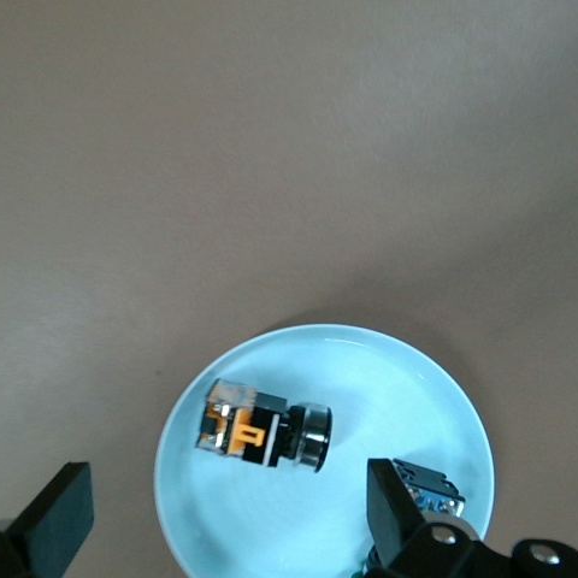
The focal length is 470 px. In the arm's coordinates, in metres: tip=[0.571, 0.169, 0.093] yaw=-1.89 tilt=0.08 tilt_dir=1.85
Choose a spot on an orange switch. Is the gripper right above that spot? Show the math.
Orange switch: at (260, 436)
Going straight down, the gripper lands at: (253, 386)
Offset right in the picture ≈ 0.005 m
Offset up in the picture ≈ -0.018 m
Picture right, in the arm's axes = (cos(yaw), sin(yaw)) = (cos(-1.89), sin(-1.89)) = (-0.314, -0.949)
Picture up, in the arm's axes = (-sin(yaw), cos(yaw)) = (0.949, -0.314)
Move = offset right · picture right + offset up · picture up = 0.005 · (-0.314, -0.949) + (-0.018) · (0.949, -0.314) = (-0.019, 0.001) m
Goal = tip + move = (0.571, 0.169) + (-0.019, 0.001) = (0.552, 0.170) m
Length of the move = √((-0.019)² + 0.001²) = 0.019 m
Lined up (within 0.02 m)? 0.019 < 0.02, so yes
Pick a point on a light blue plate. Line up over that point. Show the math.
Light blue plate: at (437, 397)
Going straight down, the gripper lands at: (253, 386)
Offset right in the picture ≈ 0.101 m
Offset up in the picture ≈ -0.010 m
Picture right, in the arm's axes = (cos(yaw), sin(yaw)) = (cos(-1.89), sin(-1.89)) = (-0.314, -0.949)
Picture up, in the arm's axes = (-sin(yaw), cos(yaw)) = (0.949, -0.314)
Move = offset right · picture right + offset up · picture up = 0.101 · (-0.314, -0.949) + (-0.010) · (0.949, -0.314) = (-0.041, -0.093) m
Goal = tip + move = (0.571, 0.169) + (-0.041, -0.093) = (0.530, 0.076) m
Length of the move = √((-0.041)² + (-0.093)²) = 0.102 m
Lined up before moving (within 0.02 m)? 0.102 ≥ 0.02, so no
